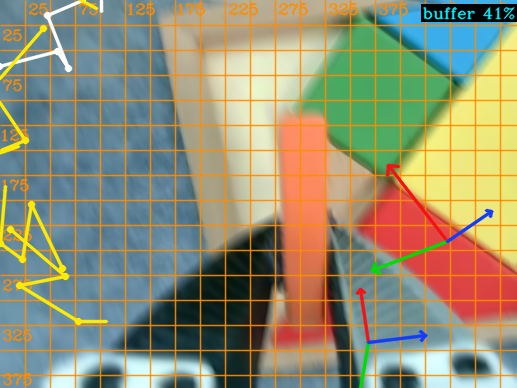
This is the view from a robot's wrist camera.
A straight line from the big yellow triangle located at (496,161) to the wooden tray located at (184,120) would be 9.7 centimeters long.
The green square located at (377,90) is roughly 3.6 centimeters across.
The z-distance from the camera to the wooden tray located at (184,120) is 14.0 centimeters.
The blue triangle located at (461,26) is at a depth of 13.0 centimeters.
